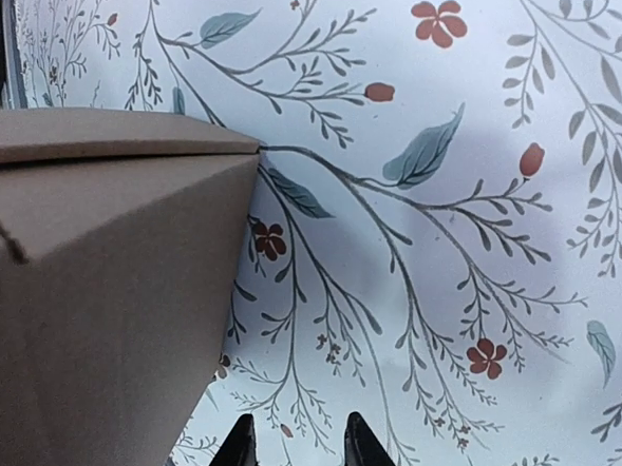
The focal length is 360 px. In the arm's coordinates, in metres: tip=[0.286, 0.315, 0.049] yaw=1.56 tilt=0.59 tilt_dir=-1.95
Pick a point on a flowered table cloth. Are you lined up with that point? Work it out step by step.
Flowered table cloth: pixel (433, 285)
Where the gripper would land: (357, 363)
Offset right in the image ≈ 0.025 m
Offset up in the image ≈ 0.035 m
Image right, in the arm's axes = (cos(yaw), sin(yaw)) = (cos(1.56), sin(1.56)) = (0.011, 1.000)
Image up, in the arm's axes = (-sin(yaw), cos(yaw)) = (-1.000, 0.011)
Move = offset right × image right + offset up × image up = 0.025 × (0.011, 1.000) + 0.035 × (-1.000, 0.011) = (-0.035, 0.025) m
New position = tip + move = (0.286, 0.315) + (-0.035, 0.025) = (0.251, 0.340) m
Distance to move = √((-0.035)² + 0.025²) = 0.043 m
Lined up (within 0.02 m)? 0.043 ≥ 0.02, so no
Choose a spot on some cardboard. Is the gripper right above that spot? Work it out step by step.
Cardboard: pixel (97, 255)
Where the gripper would land: (357, 363)
Offset right in the image ≈ -0.011 m
Offset up in the image ≈ 0.060 m
Image right, in the arm's axes = (cos(yaw), sin(yaw)) = (cos(1.56), sin(1.56)) = (0.011, 1.000)
Image up, in the arm's axes = (-sin(yaw), cos(yaw)) = (-1.000, 0.011)
Move = offset right × image right + offset up × image up = -0.011 × (0.011, 1.000) + 0.060 × (-1.000, 0.011) = (-0.060, -0.010) m
New position = tip + move = (0.286, 0.315) + (-0.060, -0.010) = (0.226, 0.305) m
Distance to move = √((-0.060)² + (-0.010)²) = 0.061 m
Lined up (within 0.02 m)? 0.061 ≥ 0.02, so no
